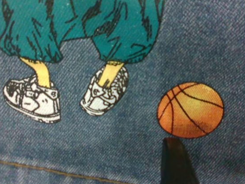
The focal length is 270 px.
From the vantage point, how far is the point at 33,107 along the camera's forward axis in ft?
0.398

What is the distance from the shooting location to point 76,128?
12.5 cm

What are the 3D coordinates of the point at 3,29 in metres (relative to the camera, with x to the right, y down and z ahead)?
(-0.046, -0.024, 0.106)

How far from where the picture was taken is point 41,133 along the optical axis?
0.127 m

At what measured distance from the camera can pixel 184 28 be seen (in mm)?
104

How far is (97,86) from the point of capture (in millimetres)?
117

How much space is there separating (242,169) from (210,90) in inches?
1.67

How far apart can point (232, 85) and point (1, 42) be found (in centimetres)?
9.5

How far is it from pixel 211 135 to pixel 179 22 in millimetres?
53

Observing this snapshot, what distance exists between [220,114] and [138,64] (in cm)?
4.3

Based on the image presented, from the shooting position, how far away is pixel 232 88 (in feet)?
0.376

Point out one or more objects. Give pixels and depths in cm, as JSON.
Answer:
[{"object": "printed orange ball", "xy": [190, 110], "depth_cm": 11.9}]

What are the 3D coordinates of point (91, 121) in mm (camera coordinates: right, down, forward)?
(-14, 13, 123)

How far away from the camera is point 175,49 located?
0.353ft

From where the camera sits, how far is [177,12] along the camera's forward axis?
4.03 inches
